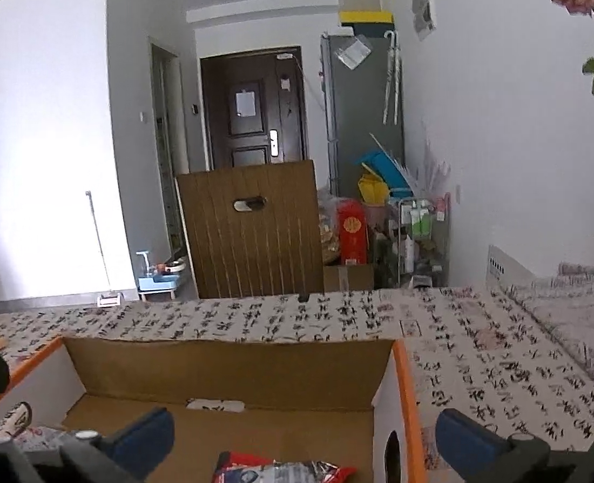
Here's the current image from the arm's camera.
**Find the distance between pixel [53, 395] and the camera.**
31.7 centimeters

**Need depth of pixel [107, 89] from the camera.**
240.6 centimeters

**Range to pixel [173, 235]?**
366.1 centimeters

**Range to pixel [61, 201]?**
258.3 centimeters

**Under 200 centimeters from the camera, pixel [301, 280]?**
Yes

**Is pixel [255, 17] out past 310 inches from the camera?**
No

